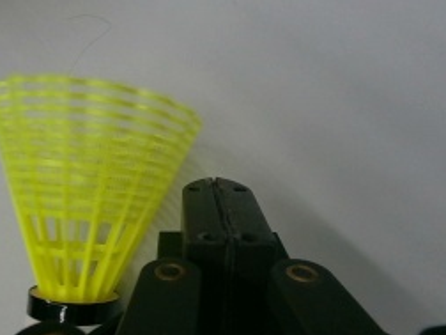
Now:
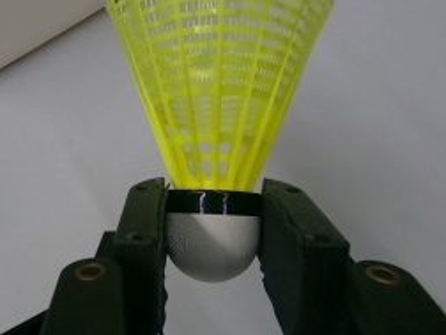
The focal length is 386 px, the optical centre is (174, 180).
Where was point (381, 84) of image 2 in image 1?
[307, 58]
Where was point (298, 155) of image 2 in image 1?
[190, 175]
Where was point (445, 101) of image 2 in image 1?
[400, 73]
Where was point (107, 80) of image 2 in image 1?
out of view
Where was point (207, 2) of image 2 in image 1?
moved
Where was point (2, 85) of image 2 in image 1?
out of view
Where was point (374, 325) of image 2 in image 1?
on the gripper
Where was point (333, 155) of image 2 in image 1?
[240, 170]
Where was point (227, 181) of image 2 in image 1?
moved
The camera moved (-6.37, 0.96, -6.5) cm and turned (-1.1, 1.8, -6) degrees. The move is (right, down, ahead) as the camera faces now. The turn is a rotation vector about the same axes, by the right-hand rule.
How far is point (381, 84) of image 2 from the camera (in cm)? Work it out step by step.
Match in image 1: (307, 58)
Lens distortion: small
Corrected for the turn = (307, 58) rotated by (1.1, -1.8, 6) degrees = (307, 65)
Shift in x = 307 − 381 = -74 px
Pixels from centre = 307 − 174 = 133 px
Depth = (focal length × move right − pixels from centre × move ahead) / shift = (386 × (-6.37) − 133 × (-6.5)) / (-74) = (-2458.82 − (-864.5)) / (-74) = -1594.32 / (-74) = 21.5 cm
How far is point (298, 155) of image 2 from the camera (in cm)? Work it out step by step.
Match in image 1: (190, 175)
Lens distortion: small
Corrected for the turn = (190, 175) rotated by (1.1, -1.8, 6) degrees = (179, 169)
Shift in x = 179 − 298 = -119 px
Pixels from centre = 179 − 174 = 5 px
Depth = (focal length × move right − pixels from centre × move ahead) / shift = (386 × (-6.37) − 5 × (-6.5)) / (-119) = (-2458.82 − (-32.5)) / (-119) = -2426.32 / (-119) = 20.4 cm
